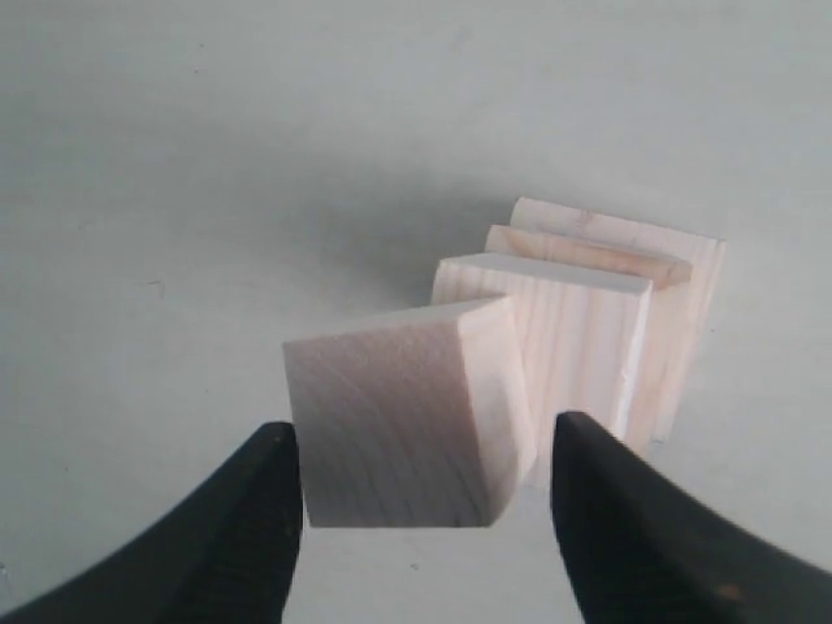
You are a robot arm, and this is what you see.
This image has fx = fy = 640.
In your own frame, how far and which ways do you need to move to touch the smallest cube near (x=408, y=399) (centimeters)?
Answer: 0.2 centimeters to the left, then 1.2 centimeters up, then 0.4 centimeters forward
